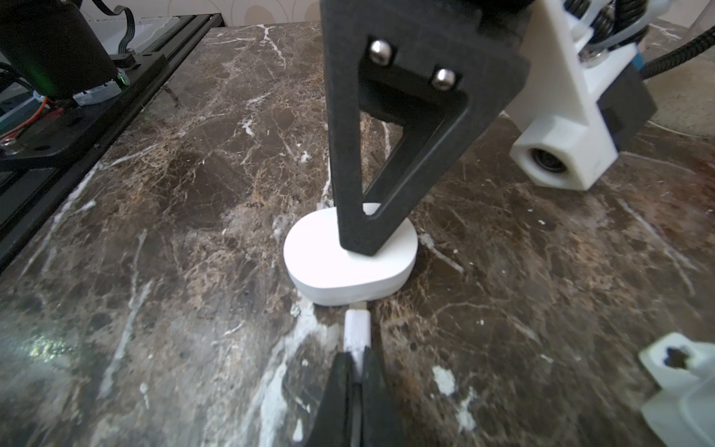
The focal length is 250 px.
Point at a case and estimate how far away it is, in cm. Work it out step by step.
Pixel: (321, 263)
Endpoints: (283, 250), (412, 269)
Size in pixels = sqrt((412 - 283)**2 + (269 - 250)**2) = 130 px
Physical size ~ 5.6 cm
Distance from the camera = focal length * physical size / size in pixels = 250 * 5.6 / 130 = 10.8 cm
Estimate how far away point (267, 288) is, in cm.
12.5
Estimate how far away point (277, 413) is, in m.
0.09
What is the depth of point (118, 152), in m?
0.20
